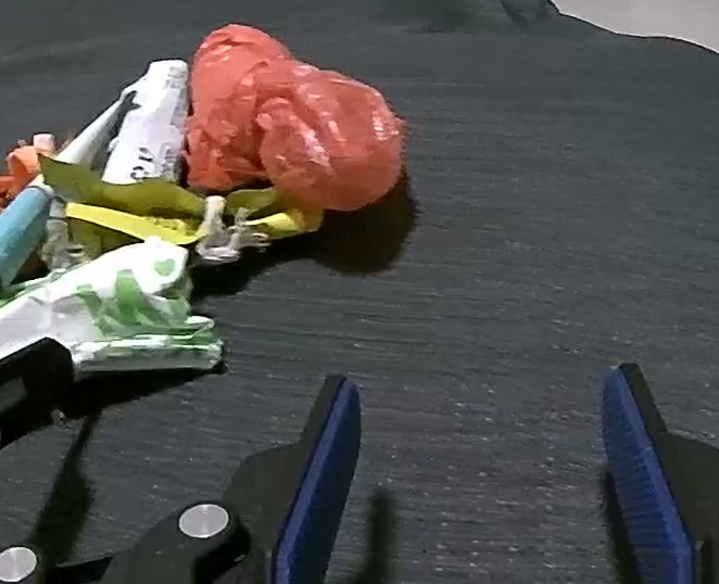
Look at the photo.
(1) How much further away from here is point <583, 141> than point <59, 313>? Answer in inches.
Solution: Approximately 1.4 inches.
(2) What's the distance to point <131, 481> from the camera position? Answer in inches.
Solution: Approximately 6.2 inches.
(3) From this vantage point, how far off is point <350, 346>? Answer in inches.
Solution: Approximately 6.7 inches.
(4) Point <187, 529>: more than 6 inches from the lens or not?
Solution: No.
(5) Please report the distance between the lens and point <77, 179>. Answer in inches.
Solution: Approximately 6.9 inches.
(6) Give me the range from the camera to point <237, 452>. Answer in inches.
Solution: Approximately 6.2 inches.
(7) Point <59, 313> from point <237, 452>, distance? Answer in inches.
Solution: Approximately 2.4 inches.
